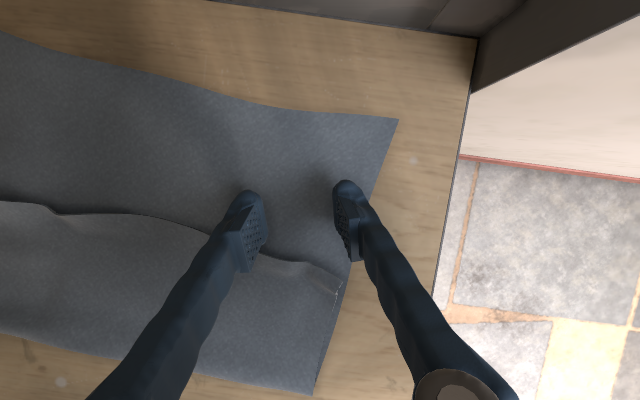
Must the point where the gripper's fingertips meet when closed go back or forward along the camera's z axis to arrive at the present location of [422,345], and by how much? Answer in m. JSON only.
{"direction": "back", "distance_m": 0.097}

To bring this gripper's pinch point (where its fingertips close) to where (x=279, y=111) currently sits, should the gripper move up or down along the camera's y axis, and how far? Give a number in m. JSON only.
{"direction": "up", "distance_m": 0.064}

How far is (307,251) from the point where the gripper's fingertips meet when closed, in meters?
0.04

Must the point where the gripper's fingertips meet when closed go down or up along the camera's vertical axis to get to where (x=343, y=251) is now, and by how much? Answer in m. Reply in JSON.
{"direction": "down", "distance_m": 0.029}

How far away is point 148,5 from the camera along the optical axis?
0.613 ft

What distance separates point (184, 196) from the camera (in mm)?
200

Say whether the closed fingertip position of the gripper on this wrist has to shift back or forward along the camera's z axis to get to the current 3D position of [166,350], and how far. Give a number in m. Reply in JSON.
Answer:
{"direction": "back", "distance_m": 0.090}

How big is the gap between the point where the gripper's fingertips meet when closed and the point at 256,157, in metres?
0.05

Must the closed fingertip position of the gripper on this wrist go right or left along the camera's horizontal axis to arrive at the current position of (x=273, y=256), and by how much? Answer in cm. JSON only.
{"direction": "left", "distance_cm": 2.0}

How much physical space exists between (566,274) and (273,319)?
155.2 centimetres

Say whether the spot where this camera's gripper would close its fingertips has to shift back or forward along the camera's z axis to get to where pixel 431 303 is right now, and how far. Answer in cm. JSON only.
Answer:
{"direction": "back", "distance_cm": 8.6}

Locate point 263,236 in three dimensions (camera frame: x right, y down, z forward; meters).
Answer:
(-0.033, 0.021, 0.172)

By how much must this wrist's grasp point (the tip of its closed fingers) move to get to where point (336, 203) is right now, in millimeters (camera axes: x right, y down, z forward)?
(21, -4, -12)

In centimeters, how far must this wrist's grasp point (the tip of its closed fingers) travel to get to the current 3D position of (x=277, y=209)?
3.0

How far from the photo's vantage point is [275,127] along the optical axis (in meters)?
0.19

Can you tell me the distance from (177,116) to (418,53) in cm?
16.2

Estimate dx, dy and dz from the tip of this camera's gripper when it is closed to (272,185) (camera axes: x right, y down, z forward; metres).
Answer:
(-0.020, -0.016, 0.023)

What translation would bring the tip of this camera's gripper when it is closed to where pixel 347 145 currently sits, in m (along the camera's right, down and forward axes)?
(0.031, -0.043, 0.020)

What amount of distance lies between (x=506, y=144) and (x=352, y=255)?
0.73 m

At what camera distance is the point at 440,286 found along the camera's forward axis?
1.28 m
